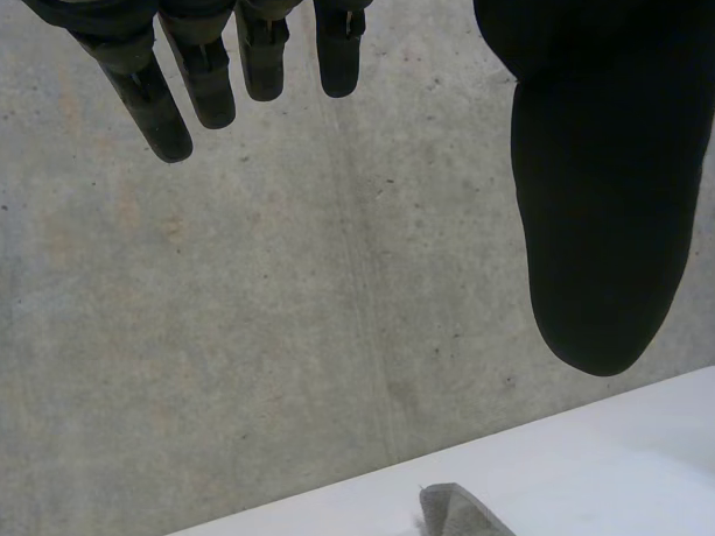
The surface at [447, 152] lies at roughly 29 inches from the camera.
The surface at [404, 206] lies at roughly 28 inches from the camera.
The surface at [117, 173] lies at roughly 24 inches from the camera.
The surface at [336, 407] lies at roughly 27 inches from the camera.
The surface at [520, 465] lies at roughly 24 inches from the camera.
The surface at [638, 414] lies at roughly 27 inches from the camera.
